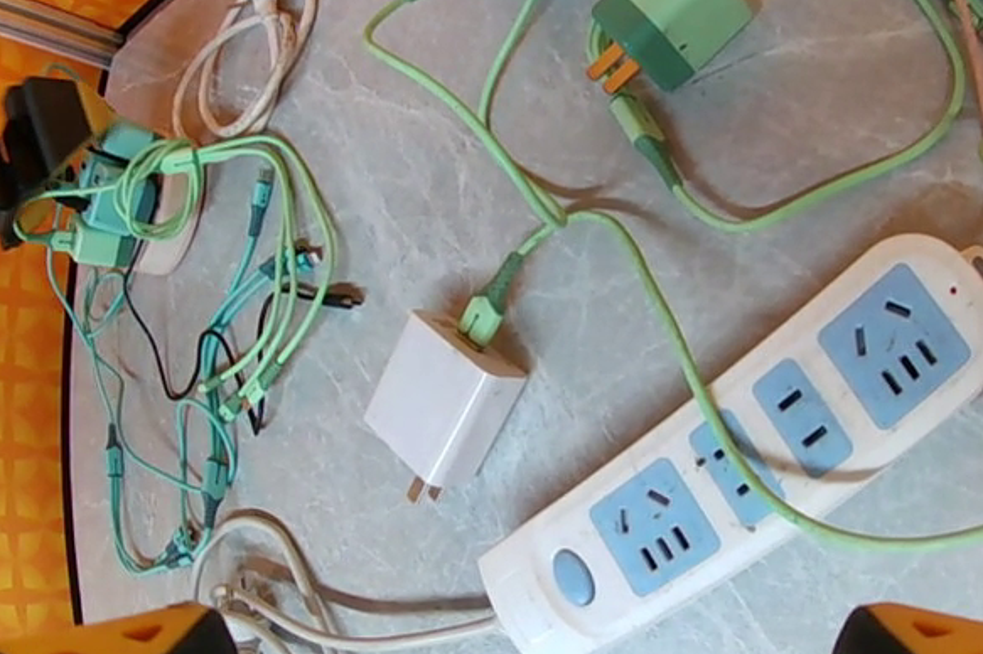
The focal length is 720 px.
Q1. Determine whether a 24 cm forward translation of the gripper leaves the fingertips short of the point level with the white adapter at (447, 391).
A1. Nope

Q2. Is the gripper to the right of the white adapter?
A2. Yep

